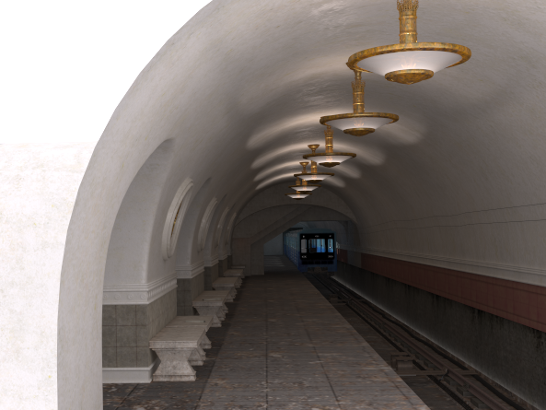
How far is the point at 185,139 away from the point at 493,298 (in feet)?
26.0

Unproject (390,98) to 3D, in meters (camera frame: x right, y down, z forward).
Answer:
(1.84, -1.68, 13.05)

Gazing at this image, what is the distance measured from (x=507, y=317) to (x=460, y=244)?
10.9ft

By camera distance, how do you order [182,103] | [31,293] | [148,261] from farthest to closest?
[148,261] > [182,103] > [31,293]

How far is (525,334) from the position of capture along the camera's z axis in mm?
13571

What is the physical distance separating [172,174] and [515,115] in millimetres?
4412

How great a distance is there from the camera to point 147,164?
945 centimetres

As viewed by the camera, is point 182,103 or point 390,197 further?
point 390,197

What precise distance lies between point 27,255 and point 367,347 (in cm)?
693

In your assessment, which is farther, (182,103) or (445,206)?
(445,206)

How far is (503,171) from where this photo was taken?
42.0ft

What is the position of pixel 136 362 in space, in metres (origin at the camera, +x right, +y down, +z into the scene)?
(-1.69, 1.96, 10.01)

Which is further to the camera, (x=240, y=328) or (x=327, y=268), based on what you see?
(x=327, y=268)

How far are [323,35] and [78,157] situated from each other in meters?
2.95

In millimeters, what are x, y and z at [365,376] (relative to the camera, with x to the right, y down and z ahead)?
(1159, 2162, 10346)

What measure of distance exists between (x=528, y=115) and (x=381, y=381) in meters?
3.73

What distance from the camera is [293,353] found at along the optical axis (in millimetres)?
12402

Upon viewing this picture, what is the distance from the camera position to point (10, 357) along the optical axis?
24.0 feet

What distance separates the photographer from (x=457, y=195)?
16.3 metres

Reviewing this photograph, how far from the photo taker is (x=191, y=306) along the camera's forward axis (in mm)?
16014

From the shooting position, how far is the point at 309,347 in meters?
13.0

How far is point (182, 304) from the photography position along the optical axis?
52.5ft

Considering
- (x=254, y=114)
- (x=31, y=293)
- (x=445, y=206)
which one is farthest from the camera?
(x=445, y=206)
